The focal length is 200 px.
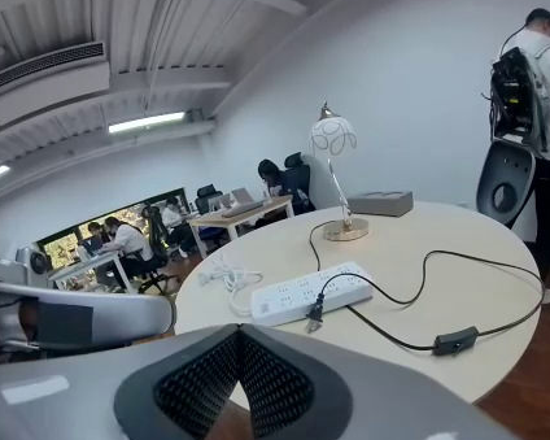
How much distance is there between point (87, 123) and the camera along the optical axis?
87.92 inches

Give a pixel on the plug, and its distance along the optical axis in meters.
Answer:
(315,319), 0.283 meters

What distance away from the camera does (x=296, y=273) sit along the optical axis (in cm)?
46.9

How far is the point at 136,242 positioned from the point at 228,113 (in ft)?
8.442

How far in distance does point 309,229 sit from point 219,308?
0.494 meters

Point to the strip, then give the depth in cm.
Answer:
[313,293], 32.4 cm

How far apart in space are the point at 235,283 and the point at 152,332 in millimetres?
396

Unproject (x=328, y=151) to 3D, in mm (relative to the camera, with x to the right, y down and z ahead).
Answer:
(142, -178, 498)

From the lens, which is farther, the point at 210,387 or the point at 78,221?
the point at 78,221

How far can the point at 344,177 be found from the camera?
2082 millimetres

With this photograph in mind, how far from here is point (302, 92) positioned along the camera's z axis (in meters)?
2.057

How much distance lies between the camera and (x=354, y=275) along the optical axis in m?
0.341

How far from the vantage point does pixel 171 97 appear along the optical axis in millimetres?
2828

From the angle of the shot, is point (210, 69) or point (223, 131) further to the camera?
point (223, 131)

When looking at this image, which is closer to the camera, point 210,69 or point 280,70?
point 280,70

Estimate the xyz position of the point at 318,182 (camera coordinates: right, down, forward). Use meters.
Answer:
(0.522, -0.450, 2.336)

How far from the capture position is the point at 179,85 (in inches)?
89.47

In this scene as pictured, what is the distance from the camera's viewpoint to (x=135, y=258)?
1.951 metres

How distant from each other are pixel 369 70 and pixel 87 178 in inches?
177.89
